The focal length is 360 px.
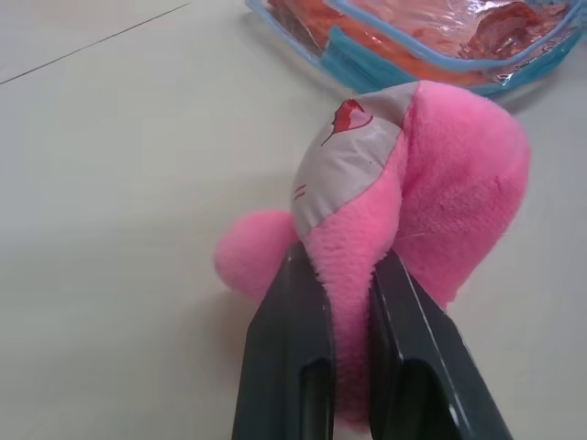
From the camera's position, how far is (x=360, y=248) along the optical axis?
0.07 metres

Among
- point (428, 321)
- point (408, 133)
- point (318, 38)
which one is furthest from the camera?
point (318, 38)

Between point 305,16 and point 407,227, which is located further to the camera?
point 305,16

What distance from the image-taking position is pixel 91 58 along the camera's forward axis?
233mm

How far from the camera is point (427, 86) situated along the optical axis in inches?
3.46

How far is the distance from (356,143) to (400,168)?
12 mm

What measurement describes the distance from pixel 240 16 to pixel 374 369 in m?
0.29

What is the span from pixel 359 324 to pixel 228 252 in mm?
48

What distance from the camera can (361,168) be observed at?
0.250 ft

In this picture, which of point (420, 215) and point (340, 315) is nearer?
point (340, 315)

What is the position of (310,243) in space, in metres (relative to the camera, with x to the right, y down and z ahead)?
(0.003, 0.004, 0.072)

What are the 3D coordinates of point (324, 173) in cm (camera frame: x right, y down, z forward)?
(0.7, -1.0, 7.9)

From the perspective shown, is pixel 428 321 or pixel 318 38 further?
pixel 318 38

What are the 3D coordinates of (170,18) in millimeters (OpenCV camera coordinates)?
(-92, -152, 267)

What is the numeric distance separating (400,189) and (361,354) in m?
0.04

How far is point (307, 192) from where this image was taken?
80mm

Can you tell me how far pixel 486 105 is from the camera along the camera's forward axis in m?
0.09

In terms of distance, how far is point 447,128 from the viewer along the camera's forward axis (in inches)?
3.36

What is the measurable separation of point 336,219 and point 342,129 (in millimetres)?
27

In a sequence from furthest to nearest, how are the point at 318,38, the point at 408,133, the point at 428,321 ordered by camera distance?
the point at 318,38 → the point at 408,133 → the point at 428,321

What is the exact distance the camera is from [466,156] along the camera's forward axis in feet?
0.28

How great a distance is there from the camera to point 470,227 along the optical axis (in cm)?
9.1
